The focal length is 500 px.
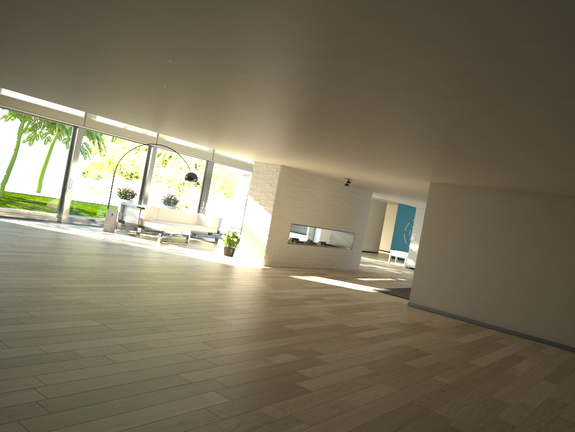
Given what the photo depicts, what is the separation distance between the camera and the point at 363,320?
5.91m

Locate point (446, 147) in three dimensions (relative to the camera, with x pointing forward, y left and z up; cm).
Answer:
(459, -146, 58)

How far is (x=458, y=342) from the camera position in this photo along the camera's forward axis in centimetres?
560

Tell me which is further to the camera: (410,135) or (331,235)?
(331,235)

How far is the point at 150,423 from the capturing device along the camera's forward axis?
93.8 inches

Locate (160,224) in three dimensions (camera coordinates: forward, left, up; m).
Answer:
(10.26, 2.62, -0.31)

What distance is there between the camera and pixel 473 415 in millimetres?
3295

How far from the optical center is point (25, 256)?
20.0 feet

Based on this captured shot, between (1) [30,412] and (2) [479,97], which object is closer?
(1) [30,412]

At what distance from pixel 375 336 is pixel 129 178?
8.32 m

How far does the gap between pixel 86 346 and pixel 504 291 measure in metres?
5.68

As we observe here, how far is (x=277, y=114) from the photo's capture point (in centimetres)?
450

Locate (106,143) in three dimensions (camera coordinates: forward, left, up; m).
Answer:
(11.16, 4.05, 1.47)

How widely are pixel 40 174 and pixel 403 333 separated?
813 cm

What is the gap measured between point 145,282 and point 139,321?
5.83ft

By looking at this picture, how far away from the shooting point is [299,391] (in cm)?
317

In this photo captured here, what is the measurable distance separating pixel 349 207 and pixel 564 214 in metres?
5.50

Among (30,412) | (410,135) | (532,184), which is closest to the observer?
(30,412)

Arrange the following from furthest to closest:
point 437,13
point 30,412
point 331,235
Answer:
point 331,235, point 30,412, point 437,13

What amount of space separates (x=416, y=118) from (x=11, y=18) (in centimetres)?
273

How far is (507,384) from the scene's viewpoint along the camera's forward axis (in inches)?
166

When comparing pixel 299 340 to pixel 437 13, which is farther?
pixel 299 340

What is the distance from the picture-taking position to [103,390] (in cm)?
266
